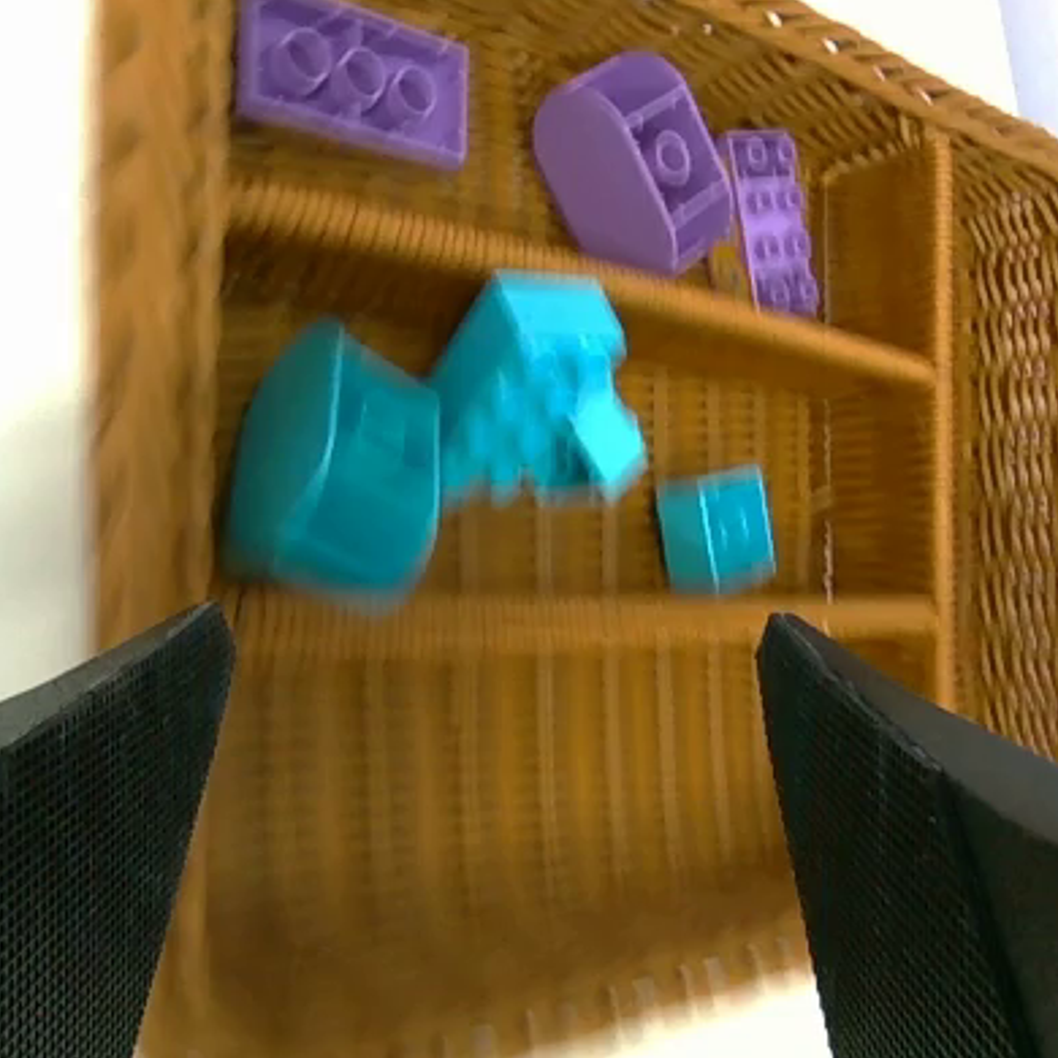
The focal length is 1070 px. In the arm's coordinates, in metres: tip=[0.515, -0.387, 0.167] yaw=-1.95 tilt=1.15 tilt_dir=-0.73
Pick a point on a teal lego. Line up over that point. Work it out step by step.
Teal lego: at (332, 508)
Where the gripper would land: (271, 635)
Offset right in the image ≈ 0.012 m
Offset up in the image ≈ 0.026 m
Image right, in the arm's axes = (cos(yaw), sin(yaw)) = (cos(-1.95), sin(-1.95)) = (-0.370, -0.929)
Image up, in the arm's axes = (-sin(yaw), cos(yaw)) = (0.929, -0.370)
Move = offset right × image right + offset up × image up = 0.012 × (-0.370, -0.929) + 0.026 × (0.929, -0.370) = (0.020, -0.021) m
Goal = tip + move = (0.515, -0.387) + (0.020, -0.021) = (0.535, -0.408) m
Length of the move = √(0.020² + (-0.021)²) = 0.029 m
Lined up to begin with (within 0.02 m)? 0.029 ≥ 0.02, so no
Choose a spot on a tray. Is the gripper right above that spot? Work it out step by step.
Tray: at (489, 834)
Where the gripper would land: (271, 635)
Offset right in the image ≈ 0.092 m
Offset up in the image ≈ -0.053 m
Image right, in the arm's axes = (cos(yaw), sin(yaw)) = (cos(-1.95), sin(-1.95)) = (-0.370, -0.929)
Image up, in the arm's axes = (-sin(yaw), cos(yaw)) = (0.929, -0.370)
Move = offset right × image right + offset up × image up = 0.092 × (-0.370, -0.929) + (-0.053) × (0.929, -0.370) = (-0.083, -0.066) m
Goal = tip + move = (0.515, -0.387) + (-0.083, -0.066) = (0.432, -0.453) m
Length of the move = √((-0.083)² + (-0.066)²) = 0.106 m
Lined up (within 0.02 m)? 0.106 ≥ 0.02, so no
